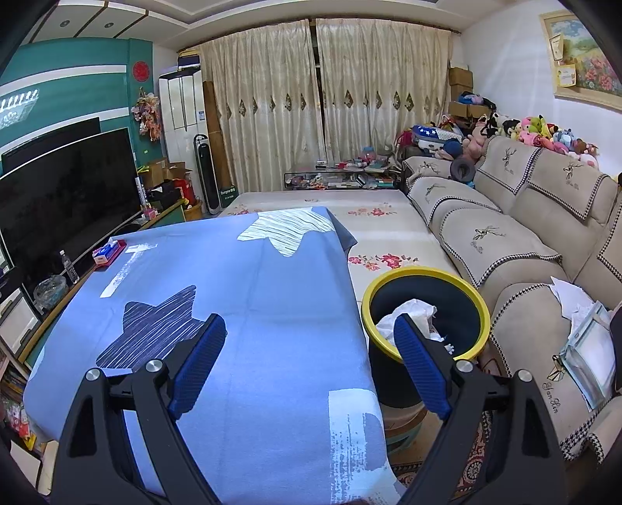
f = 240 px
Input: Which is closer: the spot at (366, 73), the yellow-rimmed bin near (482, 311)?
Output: yellow-rimmed bin near (482, 311)
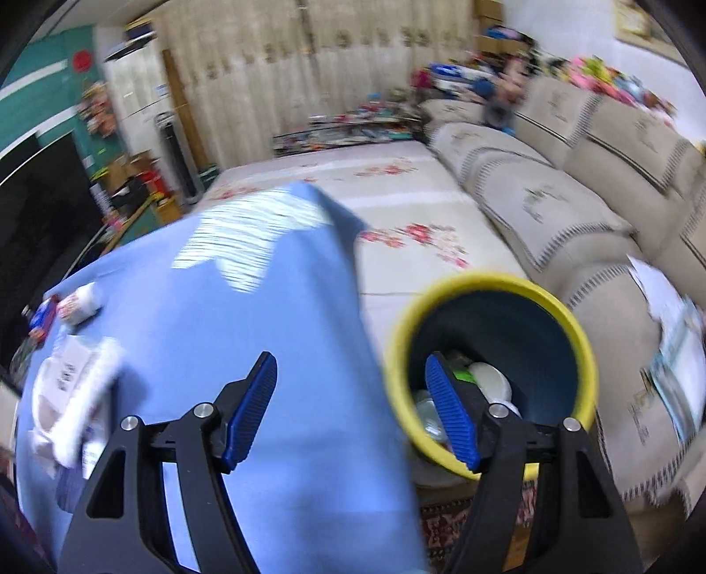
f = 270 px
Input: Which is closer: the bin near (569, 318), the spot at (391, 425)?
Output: spot at (391, 425)
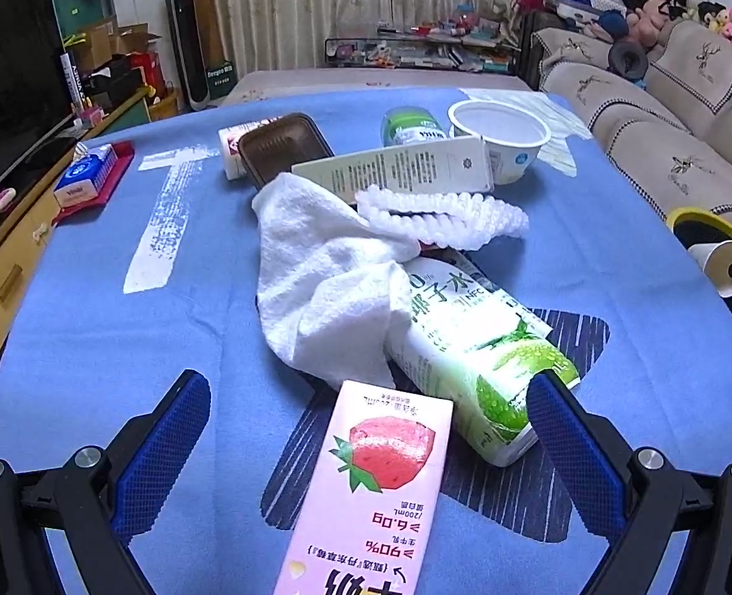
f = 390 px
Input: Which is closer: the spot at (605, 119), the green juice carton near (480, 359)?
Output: green juice carton near (480, 359)
